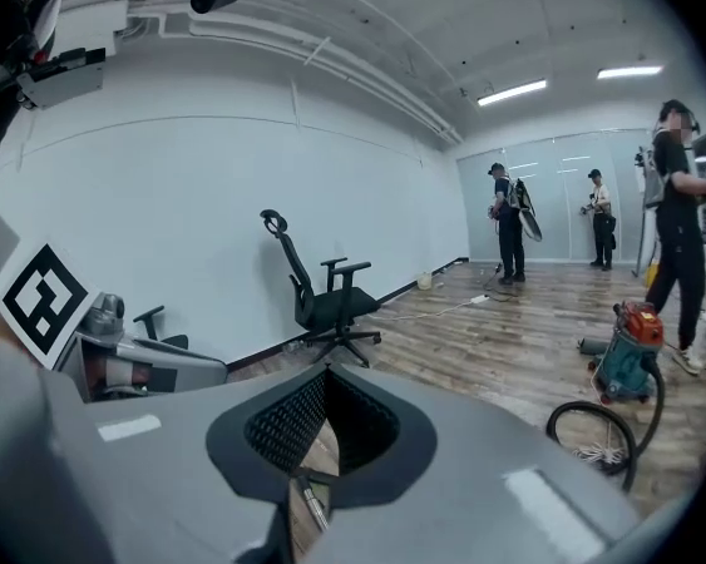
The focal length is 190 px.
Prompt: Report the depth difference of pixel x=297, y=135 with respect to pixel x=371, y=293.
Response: -0.80 m.

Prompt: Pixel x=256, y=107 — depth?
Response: 1.23 m.

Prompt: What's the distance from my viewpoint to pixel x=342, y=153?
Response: 1.92 m.

